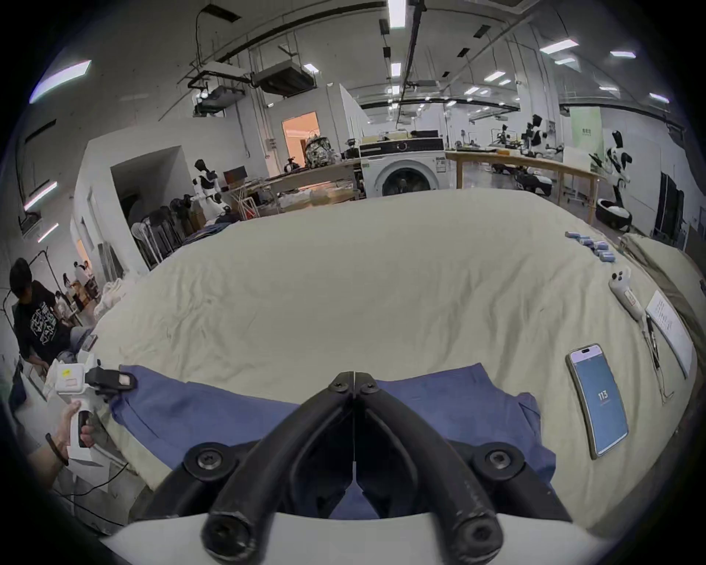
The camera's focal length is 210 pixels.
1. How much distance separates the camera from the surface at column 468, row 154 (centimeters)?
~113.6 cm
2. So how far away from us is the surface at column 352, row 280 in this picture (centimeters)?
~40.2 cm
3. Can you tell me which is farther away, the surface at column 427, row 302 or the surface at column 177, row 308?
The surface at column 177, row 308
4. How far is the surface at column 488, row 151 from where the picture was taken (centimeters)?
~119.4 cm
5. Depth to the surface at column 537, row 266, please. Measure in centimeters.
~31.7 cm
